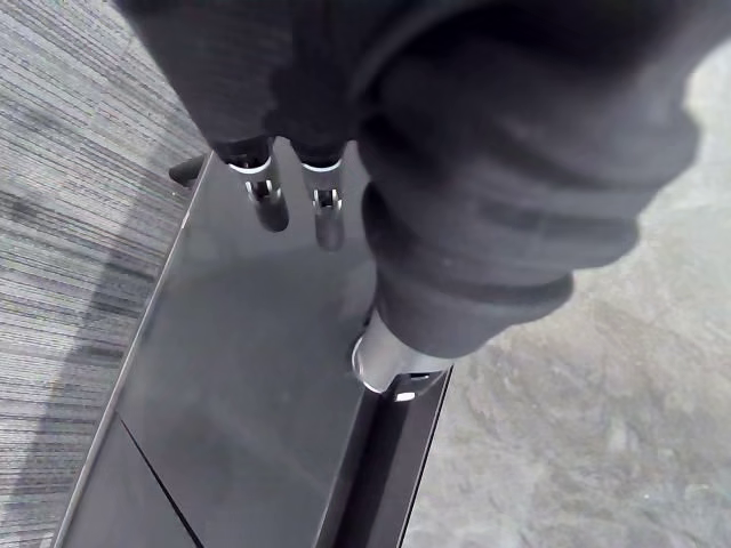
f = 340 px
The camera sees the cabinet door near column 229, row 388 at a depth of 25.3 centimeters.
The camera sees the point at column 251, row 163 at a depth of 13.7 centimeters.
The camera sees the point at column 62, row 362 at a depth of 52.5 centimeters.
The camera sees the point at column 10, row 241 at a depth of 46.0 centimeters.
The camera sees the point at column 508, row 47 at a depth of 4.3 centimeters.
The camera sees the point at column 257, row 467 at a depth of 20.6 centimeters.
